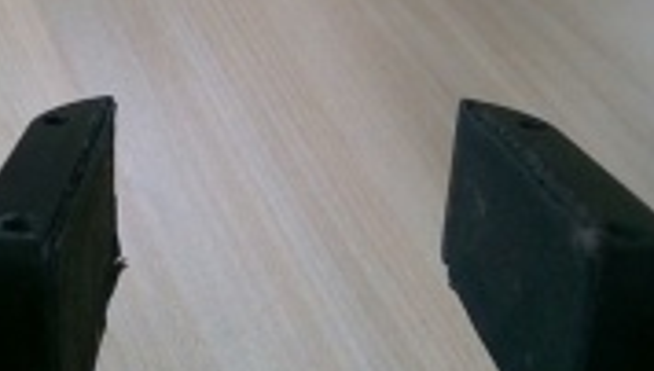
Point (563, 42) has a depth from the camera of 19.8 centimeters.
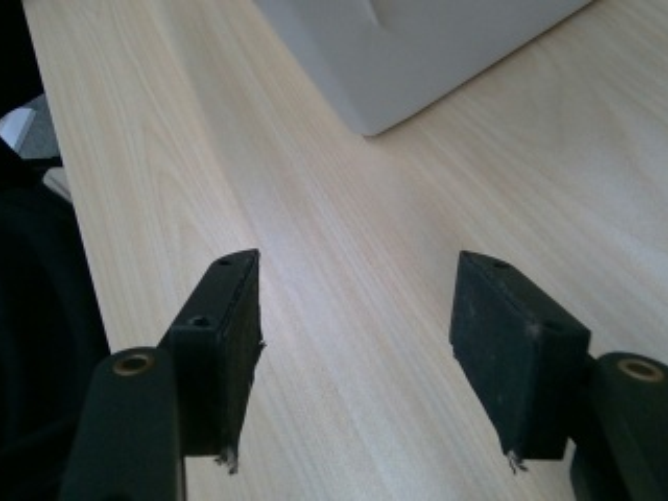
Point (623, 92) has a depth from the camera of 18.1 centimeters.
